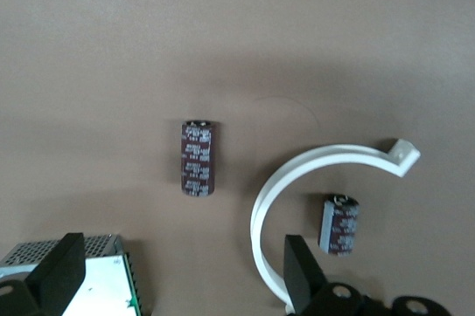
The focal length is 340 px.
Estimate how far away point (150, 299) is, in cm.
34.9
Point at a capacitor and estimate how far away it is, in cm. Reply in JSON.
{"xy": [336, 241], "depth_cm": 29.2}
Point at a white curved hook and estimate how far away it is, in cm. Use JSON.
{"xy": [398, 161], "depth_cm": 28.1}
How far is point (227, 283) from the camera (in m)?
0.339
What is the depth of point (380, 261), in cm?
32.5
